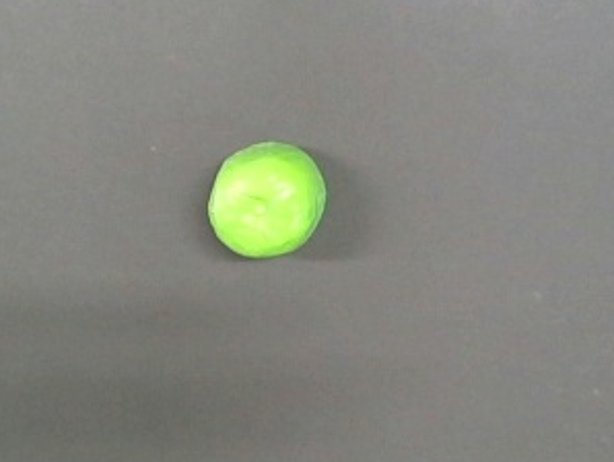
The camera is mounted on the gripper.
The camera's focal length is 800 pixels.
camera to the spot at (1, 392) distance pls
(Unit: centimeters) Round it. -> Approximately 60 cm.
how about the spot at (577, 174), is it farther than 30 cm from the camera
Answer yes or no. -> yes
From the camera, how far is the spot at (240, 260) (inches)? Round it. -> Somewhere near 22 in.
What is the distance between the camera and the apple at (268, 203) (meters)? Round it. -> 0.49 m from the camera.
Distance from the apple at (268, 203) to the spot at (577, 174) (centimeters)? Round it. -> It's about 22 cm.
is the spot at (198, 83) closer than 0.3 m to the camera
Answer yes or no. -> no
